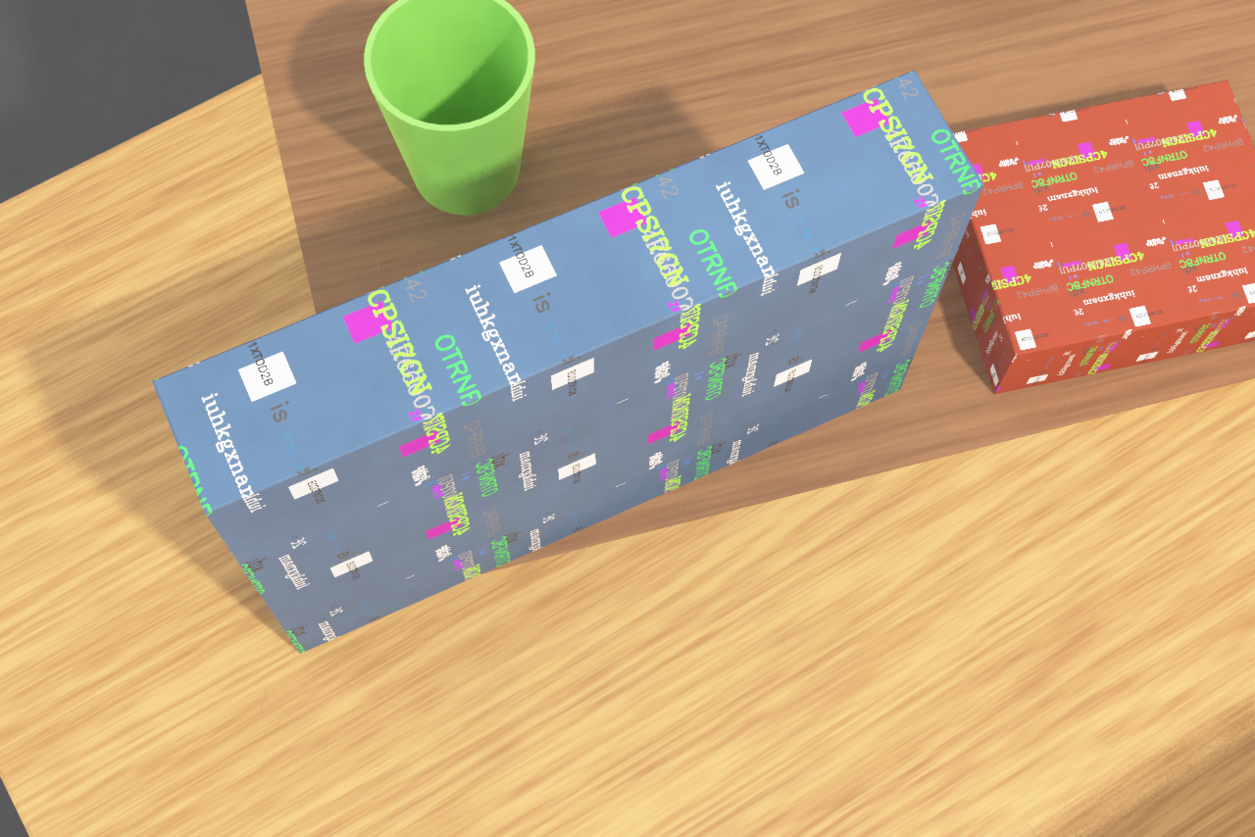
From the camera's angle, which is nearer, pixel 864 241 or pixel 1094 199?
pixel 864 241

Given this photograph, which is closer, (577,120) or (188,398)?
(188,398)

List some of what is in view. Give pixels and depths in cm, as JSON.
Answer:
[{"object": "cup", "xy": [454, 85], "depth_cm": 87.6}]

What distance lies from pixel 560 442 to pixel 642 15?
1.030ft

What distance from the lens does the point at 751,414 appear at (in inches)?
30.99

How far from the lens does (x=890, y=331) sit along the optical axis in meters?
0.771

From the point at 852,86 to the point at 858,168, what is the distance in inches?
10.39

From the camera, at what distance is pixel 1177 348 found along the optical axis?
2.796 feet

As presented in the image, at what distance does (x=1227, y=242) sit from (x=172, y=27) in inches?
44.83

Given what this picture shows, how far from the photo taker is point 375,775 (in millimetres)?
789

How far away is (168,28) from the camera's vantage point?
5.502 feet

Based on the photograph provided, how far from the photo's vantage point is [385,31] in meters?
0.814

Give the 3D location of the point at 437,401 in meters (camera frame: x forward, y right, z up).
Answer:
(0.631, -0.067, 0.006)

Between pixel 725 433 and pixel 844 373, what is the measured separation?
6.0cm

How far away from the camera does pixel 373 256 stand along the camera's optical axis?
0.880 meters

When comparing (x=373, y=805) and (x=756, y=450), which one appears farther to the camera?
(x=756, y=450)

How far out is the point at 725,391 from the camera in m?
0.744

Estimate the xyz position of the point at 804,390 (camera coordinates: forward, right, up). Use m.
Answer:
(0.791, 0.078, 0.012)
